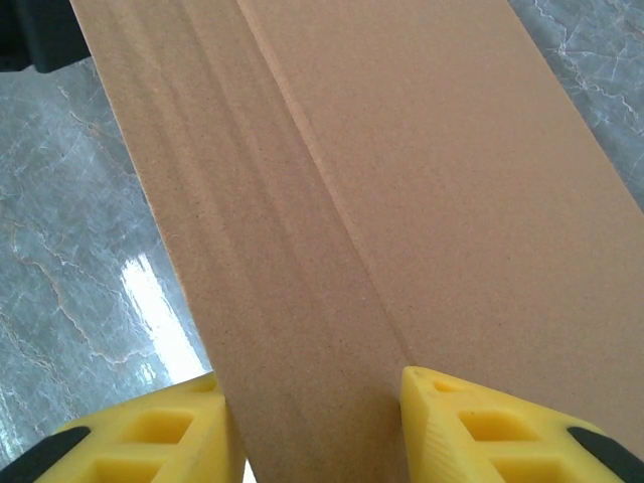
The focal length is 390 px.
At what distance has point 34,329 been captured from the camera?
0.270 m

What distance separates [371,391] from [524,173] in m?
0.107

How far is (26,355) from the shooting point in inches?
10.54

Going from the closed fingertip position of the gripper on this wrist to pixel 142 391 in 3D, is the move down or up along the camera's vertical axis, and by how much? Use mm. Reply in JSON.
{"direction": "down", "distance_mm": 66}

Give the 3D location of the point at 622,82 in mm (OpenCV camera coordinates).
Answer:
(189, -100, 249)

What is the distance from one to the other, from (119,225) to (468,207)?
238mm

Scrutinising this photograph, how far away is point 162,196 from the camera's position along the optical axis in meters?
0.080

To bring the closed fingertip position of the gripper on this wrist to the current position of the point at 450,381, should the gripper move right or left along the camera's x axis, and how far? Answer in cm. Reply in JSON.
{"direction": "right", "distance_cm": 2.6}

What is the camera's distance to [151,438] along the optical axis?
7.2cm

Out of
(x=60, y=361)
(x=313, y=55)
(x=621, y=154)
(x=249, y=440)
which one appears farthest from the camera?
(x=60, y=361)

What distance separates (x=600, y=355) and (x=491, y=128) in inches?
3.58

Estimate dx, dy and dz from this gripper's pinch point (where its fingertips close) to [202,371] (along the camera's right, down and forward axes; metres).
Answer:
(-0.080, 0.051, 0.160)

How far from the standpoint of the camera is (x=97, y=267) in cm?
27.1

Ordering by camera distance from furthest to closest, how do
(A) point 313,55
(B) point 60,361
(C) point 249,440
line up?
(B) point 60,361 → (A) point 313,55 → (C) point 249,440

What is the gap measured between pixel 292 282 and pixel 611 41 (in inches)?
11.40

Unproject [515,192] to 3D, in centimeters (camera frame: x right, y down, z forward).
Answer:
(7.0, -1.7, 14.5)

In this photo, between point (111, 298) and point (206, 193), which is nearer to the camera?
point (206, 193)

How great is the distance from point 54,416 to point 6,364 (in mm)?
51

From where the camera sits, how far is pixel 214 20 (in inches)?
4.05

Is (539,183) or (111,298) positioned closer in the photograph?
(539,183)

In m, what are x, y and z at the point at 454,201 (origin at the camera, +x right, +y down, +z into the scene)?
(0.044, -0.013, 0.135)

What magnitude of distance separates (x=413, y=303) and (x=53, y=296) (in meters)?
0.265

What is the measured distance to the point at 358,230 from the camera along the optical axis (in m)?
0.119

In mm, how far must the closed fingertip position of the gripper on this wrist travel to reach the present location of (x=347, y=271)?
28

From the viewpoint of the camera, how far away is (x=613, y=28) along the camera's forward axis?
0.254 meters

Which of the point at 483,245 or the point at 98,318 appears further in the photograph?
the point at 98,318

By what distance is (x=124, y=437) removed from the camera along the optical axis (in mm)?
64
